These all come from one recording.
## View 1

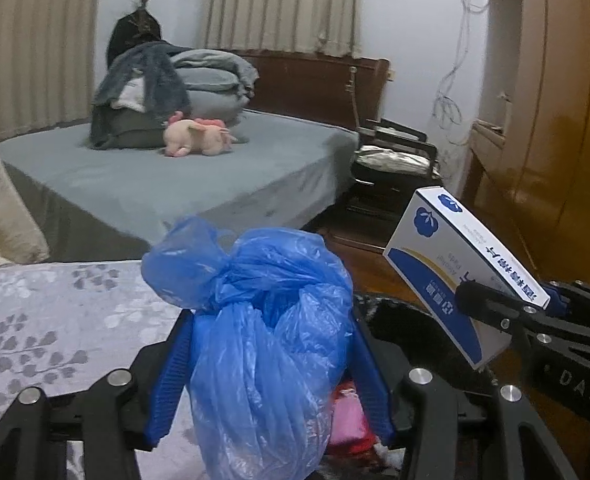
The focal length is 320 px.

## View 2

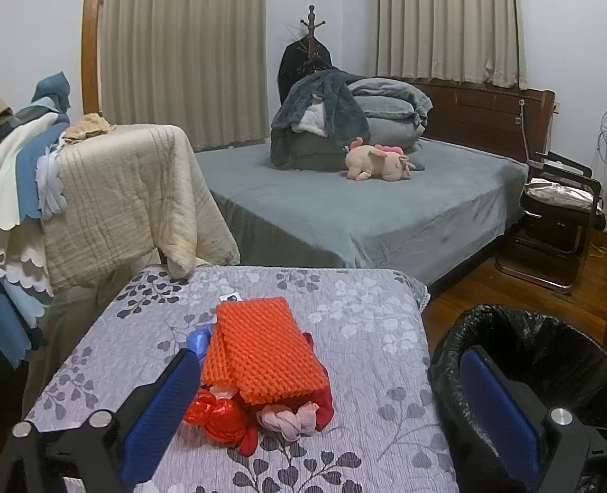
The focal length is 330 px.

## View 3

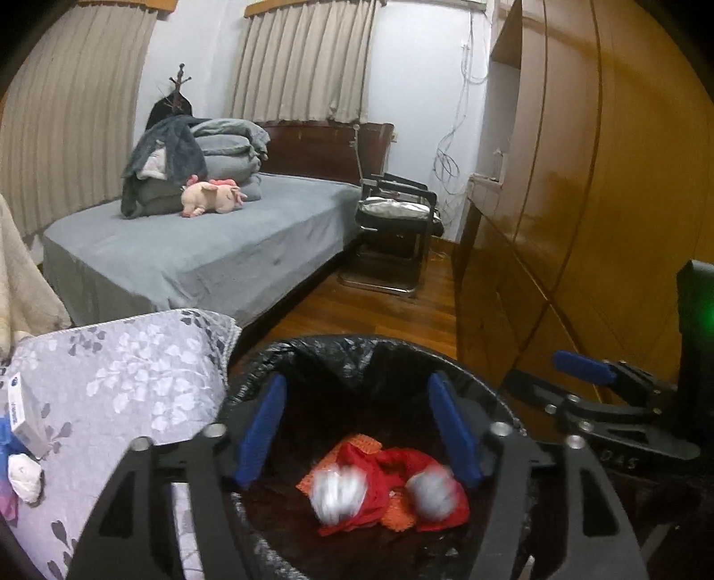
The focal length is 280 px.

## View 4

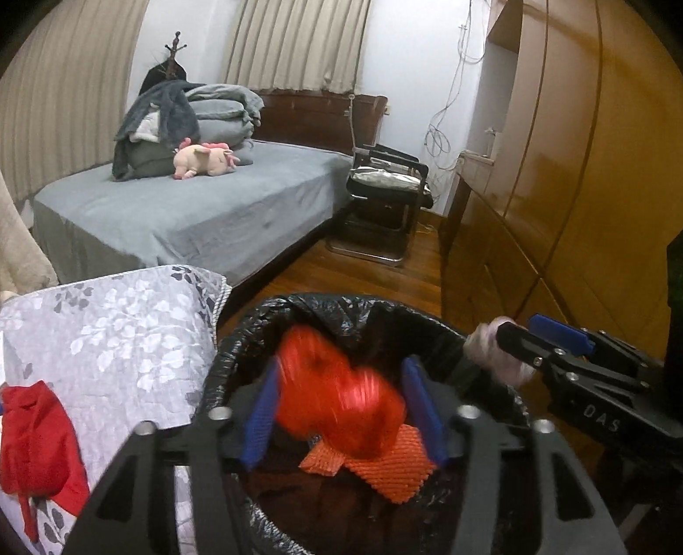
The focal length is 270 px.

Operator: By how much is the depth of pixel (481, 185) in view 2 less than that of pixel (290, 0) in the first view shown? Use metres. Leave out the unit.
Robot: 0.68
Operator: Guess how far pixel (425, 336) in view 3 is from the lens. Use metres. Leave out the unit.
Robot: 1.28
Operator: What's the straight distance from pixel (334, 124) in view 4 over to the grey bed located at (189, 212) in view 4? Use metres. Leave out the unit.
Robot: 1.85
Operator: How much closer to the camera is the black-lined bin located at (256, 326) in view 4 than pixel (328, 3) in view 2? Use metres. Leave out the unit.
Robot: 2.42
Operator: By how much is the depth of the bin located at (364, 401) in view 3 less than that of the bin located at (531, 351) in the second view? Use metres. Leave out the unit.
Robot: 0.07
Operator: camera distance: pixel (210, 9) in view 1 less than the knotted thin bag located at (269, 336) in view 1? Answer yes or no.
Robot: no
